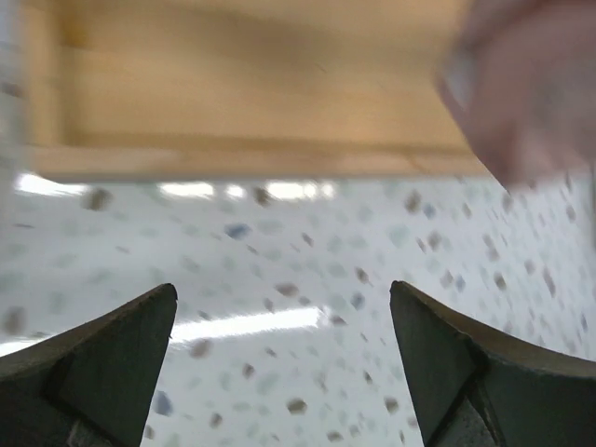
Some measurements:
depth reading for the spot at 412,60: 15.1 inches.
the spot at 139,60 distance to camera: 10.7 inches.
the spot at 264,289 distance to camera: 12.9 inches.
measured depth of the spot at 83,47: 10.1 inches.
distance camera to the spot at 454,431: 3.5 inches.
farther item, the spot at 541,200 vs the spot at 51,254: The spot at 541,200.
